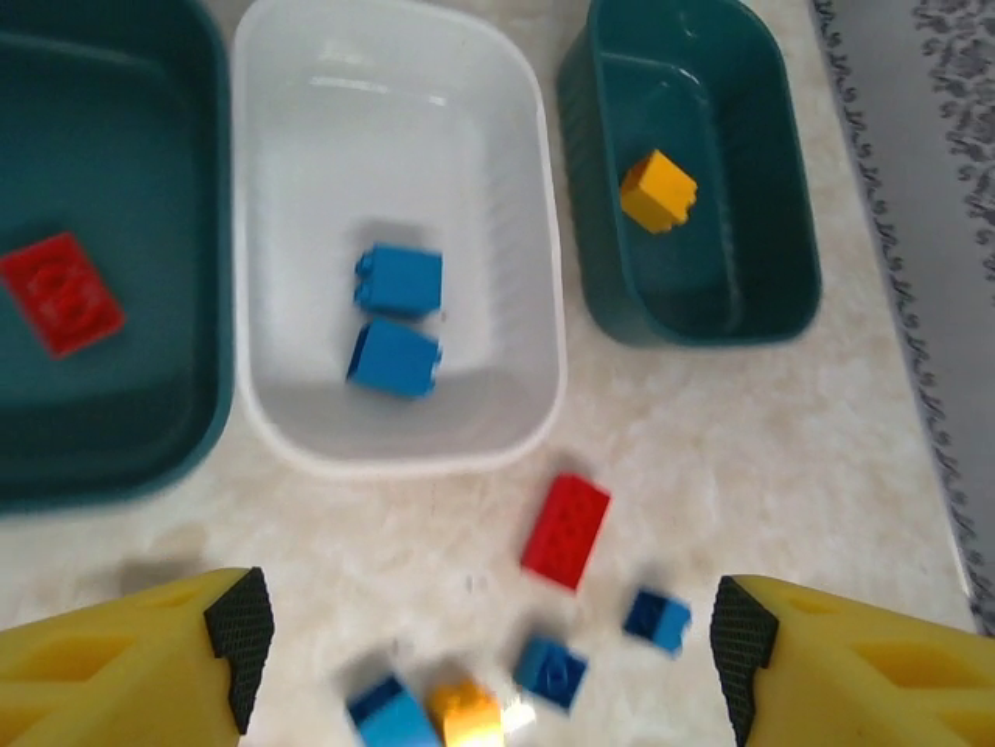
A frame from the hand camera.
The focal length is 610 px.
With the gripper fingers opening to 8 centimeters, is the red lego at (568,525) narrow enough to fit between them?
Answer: yes
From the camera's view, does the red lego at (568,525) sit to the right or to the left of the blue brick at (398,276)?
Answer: right
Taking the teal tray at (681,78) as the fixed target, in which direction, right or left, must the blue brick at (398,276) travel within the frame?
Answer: right
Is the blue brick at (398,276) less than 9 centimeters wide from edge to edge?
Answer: yes
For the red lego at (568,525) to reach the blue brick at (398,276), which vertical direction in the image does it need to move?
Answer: up
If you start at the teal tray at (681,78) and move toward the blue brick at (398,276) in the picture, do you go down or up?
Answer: down
